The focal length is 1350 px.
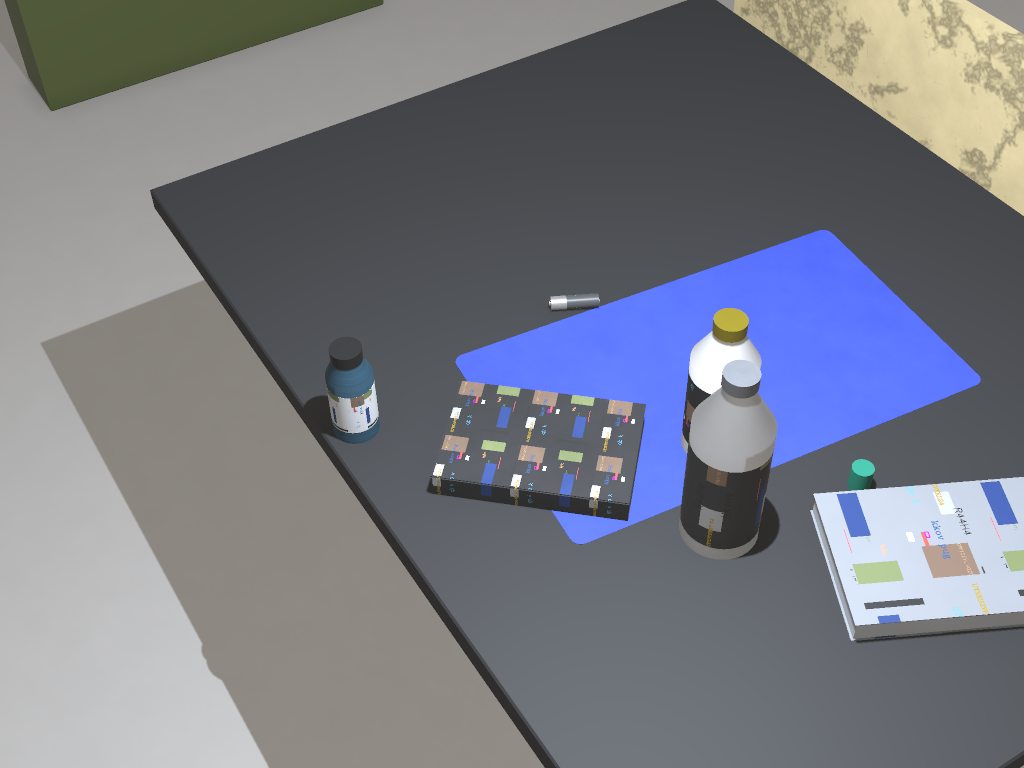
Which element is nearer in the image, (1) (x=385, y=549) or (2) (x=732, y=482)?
(2) (x=732, y=482)

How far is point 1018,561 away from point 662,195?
0.59 meters

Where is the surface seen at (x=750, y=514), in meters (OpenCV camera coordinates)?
(0.200, 0.110, 1.131)

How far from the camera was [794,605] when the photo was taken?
1.13m

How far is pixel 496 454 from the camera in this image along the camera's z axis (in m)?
1.23

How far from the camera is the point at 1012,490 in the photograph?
3.896 ft

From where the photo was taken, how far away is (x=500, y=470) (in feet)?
3.97

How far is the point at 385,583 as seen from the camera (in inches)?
76.18

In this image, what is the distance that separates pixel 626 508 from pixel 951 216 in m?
0.57

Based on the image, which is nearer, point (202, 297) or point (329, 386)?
point (329, 386)

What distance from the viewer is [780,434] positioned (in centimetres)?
126.8

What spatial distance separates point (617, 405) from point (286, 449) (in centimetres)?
96.9

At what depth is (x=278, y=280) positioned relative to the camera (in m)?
1.43

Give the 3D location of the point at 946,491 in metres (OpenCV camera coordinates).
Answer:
(0.383, 0.095, 1.188)

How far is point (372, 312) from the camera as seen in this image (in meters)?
1.40

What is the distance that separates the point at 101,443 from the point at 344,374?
1053mm

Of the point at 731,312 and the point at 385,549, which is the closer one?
the point at 731,312
